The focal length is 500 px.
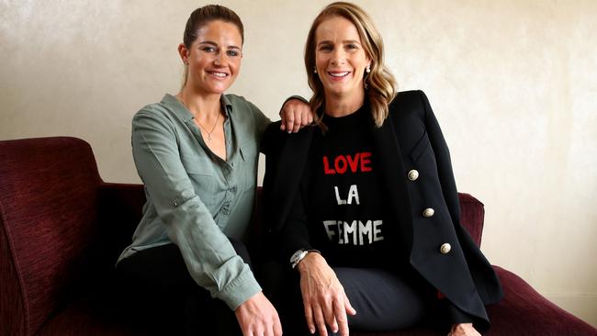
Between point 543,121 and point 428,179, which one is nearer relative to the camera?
point 428,179

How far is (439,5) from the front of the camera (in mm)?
2262

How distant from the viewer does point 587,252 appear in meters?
2.50

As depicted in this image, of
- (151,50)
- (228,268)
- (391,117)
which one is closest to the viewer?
(228,268)

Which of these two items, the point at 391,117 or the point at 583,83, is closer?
the point at 391,117

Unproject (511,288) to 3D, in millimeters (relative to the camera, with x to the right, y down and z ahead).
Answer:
(729, 414, 1719)

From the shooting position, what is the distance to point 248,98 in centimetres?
229

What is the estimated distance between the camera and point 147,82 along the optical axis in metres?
2.27

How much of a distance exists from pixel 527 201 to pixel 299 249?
1462 mm

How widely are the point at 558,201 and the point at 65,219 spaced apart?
218cm

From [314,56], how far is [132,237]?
2.98ft

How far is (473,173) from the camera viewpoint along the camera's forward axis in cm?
240

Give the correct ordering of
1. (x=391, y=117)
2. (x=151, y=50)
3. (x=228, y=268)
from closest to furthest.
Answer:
(x=228, y=268) < (x=391, y=117) < (x=151, y=50)

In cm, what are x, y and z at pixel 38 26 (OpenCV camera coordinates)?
(-116, -63, 224)

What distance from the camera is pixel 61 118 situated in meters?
2.32

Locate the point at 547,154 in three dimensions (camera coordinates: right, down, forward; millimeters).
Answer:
(1190, -64, 2393)

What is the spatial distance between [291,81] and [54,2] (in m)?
1.11

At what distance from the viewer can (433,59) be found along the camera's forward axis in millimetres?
2289

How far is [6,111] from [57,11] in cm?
52

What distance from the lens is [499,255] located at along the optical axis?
250 centimetres

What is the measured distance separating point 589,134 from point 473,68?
0.65 metres

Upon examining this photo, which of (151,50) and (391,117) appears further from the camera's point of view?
(151,50)

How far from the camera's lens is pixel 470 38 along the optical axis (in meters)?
2.28
